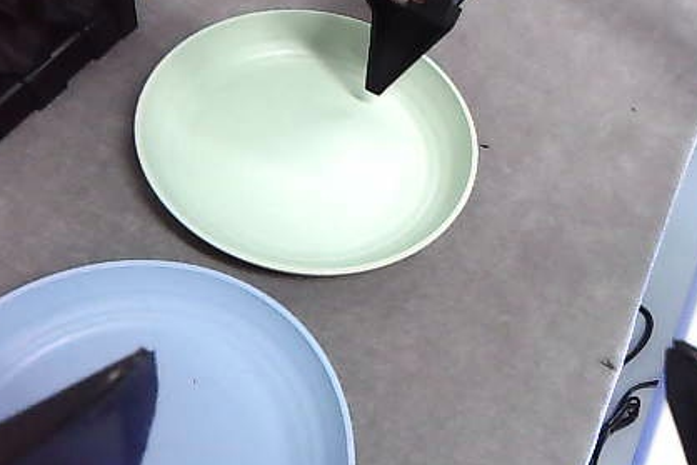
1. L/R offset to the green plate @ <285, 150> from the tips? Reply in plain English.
78 millimetres left to line up with the green plate @ <285, 150>.
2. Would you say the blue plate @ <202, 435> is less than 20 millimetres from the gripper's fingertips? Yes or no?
no
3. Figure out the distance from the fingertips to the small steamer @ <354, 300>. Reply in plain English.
I can't find the small steamer in this picture.
